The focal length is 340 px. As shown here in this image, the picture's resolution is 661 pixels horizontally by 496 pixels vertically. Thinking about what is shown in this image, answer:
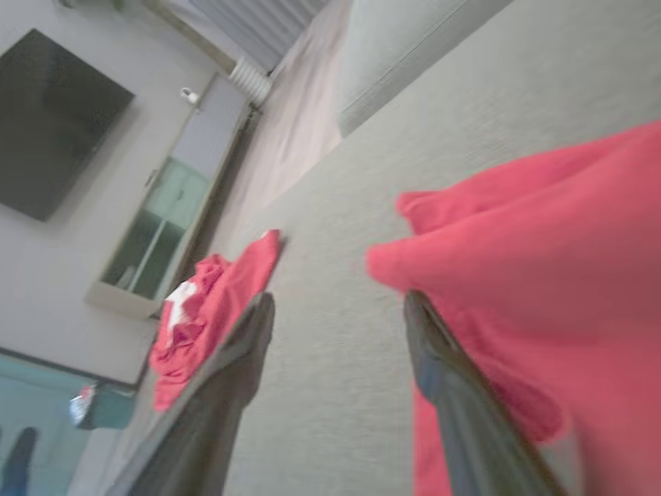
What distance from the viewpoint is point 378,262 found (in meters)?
0.12

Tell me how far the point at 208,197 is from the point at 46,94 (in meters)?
1.20

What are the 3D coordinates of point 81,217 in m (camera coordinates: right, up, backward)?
(-1.602, 0.197, -2.190)

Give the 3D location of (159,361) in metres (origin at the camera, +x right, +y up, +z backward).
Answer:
(-0.201, -0.133, -0.389)

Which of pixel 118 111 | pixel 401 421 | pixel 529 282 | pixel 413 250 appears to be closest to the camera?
pixel 529 282

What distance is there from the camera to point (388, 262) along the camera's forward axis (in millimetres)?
113

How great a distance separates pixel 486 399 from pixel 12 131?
113.09 inches

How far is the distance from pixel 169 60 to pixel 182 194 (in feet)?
4.99

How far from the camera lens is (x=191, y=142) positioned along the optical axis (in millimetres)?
2507

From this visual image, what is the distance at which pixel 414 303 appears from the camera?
0.320 feet

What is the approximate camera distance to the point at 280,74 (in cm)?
336.5

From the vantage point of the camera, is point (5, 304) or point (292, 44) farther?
point (292, 44)

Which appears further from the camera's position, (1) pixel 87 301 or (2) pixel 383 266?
(1) pixel 87 301

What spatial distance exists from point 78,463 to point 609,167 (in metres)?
2.68

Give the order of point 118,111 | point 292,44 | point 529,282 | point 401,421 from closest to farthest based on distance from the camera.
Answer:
point 529,282
point 401,421
point 118,111
point 292,44

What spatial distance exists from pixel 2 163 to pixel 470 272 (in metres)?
2.73

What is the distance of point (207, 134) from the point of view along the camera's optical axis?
2.62 meters

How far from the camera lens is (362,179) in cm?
28.2

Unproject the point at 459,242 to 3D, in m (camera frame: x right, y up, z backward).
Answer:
(0.036, 0.001, -0.093)

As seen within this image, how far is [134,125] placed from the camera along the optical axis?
2.65 metres

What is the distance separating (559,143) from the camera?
148 mm

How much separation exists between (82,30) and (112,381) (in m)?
2.61

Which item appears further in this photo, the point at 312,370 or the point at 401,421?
the point at 312,370
